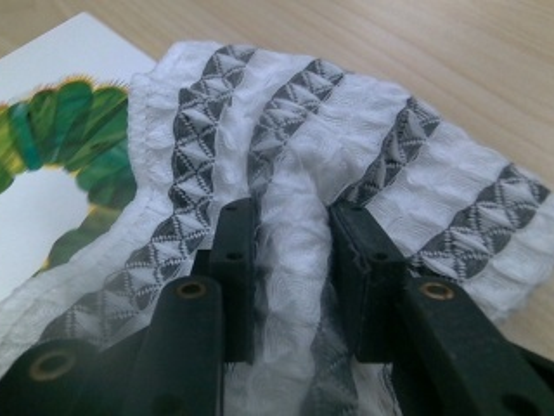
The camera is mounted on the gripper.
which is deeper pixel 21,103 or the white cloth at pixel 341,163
pixel 21,103
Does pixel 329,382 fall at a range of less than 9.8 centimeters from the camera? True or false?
True.
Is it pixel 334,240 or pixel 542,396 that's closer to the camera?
pixel 542,396
